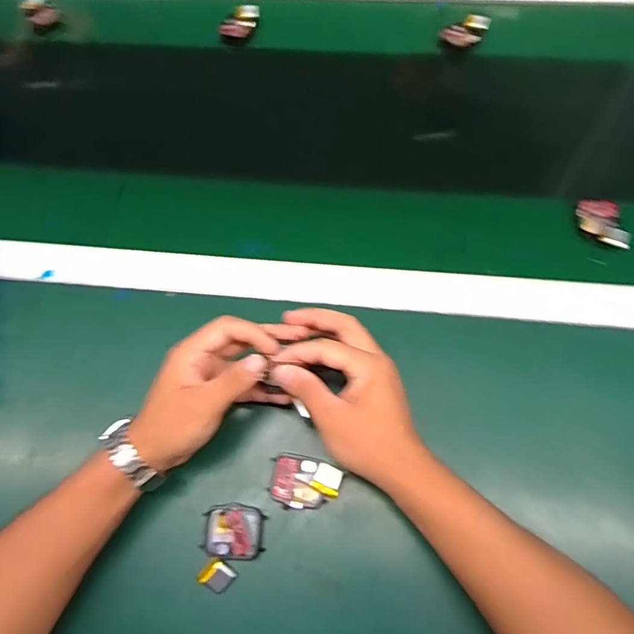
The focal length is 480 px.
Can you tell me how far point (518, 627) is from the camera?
0.293 metres

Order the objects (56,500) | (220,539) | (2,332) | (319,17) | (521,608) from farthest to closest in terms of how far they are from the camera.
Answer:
(319,17) > (2,332) > (220,539) > (56,500) > (521,608)

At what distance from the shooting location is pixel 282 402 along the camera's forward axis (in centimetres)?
38.5

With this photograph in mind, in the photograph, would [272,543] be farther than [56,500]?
Yes

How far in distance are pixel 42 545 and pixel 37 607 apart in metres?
0.042

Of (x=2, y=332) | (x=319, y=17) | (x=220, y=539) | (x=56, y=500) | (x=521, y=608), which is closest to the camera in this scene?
(x=521, y=608)

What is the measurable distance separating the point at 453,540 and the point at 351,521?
84 mm

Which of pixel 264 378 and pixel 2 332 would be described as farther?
pixel 2 332

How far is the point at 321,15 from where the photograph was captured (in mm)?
615

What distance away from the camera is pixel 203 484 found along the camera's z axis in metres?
0.394

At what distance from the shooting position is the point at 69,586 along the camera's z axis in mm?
340

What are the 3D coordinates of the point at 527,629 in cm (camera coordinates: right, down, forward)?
(12.7, 18.9, 29.0)

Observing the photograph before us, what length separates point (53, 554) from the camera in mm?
324

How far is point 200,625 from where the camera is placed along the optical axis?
1.143ft

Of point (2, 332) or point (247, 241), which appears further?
point (247, 241)

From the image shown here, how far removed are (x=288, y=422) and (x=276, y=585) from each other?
0.125m

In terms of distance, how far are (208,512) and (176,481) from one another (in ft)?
0.130

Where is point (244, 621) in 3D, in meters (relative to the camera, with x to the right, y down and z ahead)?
(-0.053, 0.222, 0.352)

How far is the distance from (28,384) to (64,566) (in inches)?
7.53

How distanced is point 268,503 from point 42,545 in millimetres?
157

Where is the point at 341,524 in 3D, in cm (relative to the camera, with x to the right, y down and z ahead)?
(1.9, 16.0, 37.2)

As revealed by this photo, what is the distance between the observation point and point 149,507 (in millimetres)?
380

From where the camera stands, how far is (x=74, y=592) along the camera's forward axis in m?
0.348
